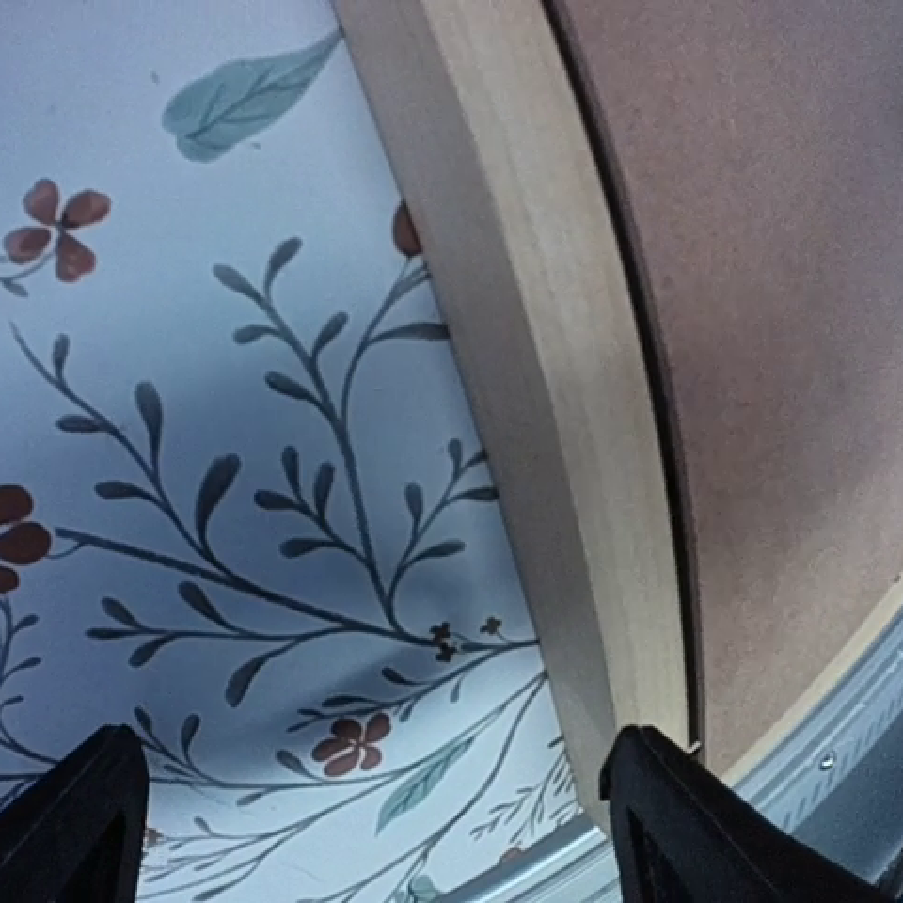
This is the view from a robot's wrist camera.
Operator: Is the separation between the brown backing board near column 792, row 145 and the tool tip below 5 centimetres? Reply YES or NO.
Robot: NO.
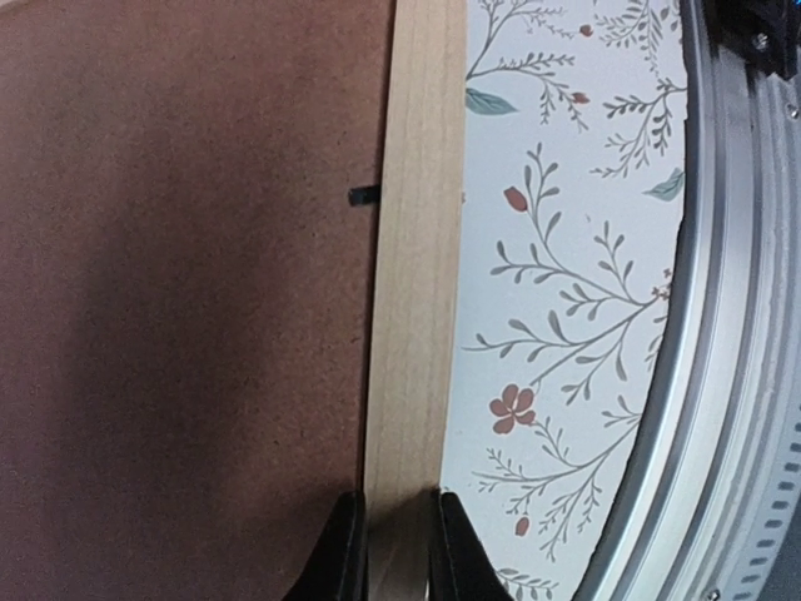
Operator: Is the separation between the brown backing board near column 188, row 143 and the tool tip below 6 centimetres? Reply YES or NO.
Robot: NO.
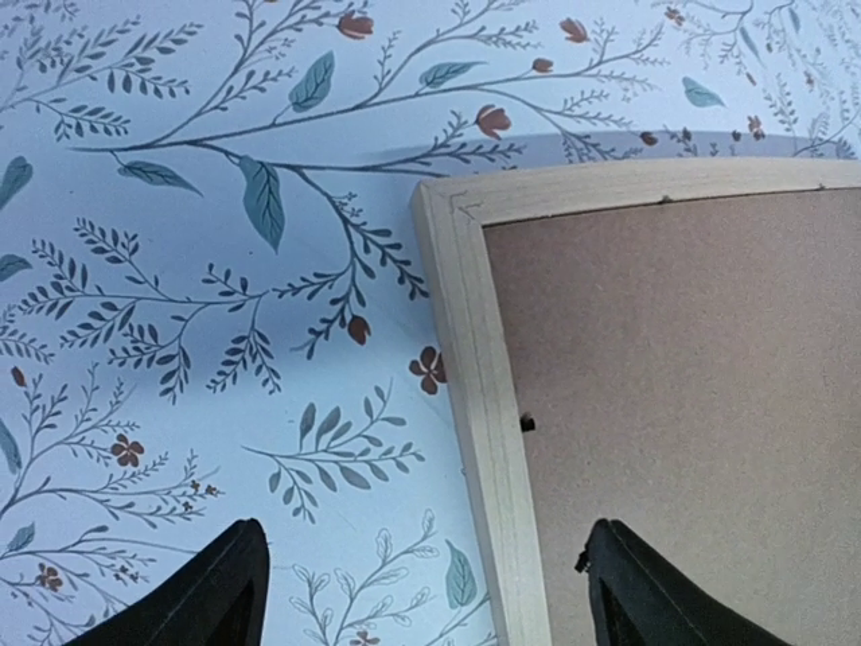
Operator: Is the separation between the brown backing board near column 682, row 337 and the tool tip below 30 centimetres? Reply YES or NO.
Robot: YES.
